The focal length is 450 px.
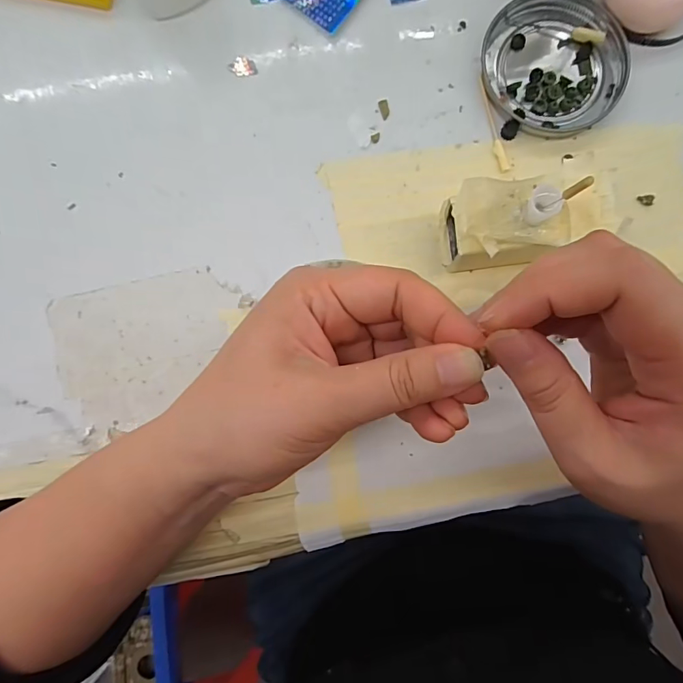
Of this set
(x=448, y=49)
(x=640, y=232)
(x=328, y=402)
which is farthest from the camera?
(x=448, y=49)

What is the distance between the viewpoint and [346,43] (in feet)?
0.870

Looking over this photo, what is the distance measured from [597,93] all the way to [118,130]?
0.879ft

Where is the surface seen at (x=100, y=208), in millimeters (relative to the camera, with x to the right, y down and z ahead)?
(-130, -72, 270)

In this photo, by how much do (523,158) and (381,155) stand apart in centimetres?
7.9

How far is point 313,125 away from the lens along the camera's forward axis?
26.3 centimetres

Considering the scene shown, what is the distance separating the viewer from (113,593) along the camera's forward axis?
200 millimetres

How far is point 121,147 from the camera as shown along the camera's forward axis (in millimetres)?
272

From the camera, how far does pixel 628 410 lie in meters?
0.140

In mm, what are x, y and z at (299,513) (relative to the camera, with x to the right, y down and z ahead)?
(-21, 91, 235)

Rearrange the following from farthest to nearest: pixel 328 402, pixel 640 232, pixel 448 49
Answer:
1. pixel 448 49
2. pixel 640 232
3. pixel 328 402

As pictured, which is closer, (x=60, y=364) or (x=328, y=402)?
(x=328, y=402)

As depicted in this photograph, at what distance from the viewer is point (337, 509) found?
0.239m

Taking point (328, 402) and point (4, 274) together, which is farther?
point (4, 274)

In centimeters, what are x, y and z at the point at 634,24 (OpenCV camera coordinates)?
(16.1, -17.3, 23.9)

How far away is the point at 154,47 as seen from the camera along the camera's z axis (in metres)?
0.277

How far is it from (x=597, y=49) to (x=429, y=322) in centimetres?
21.4

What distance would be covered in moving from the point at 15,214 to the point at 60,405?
0.357 feet

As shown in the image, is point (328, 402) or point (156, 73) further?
point (156, 73)

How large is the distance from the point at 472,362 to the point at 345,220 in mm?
136

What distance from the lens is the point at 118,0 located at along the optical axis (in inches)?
11.00

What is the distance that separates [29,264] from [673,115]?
368 millimetres

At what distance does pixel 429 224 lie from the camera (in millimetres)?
248
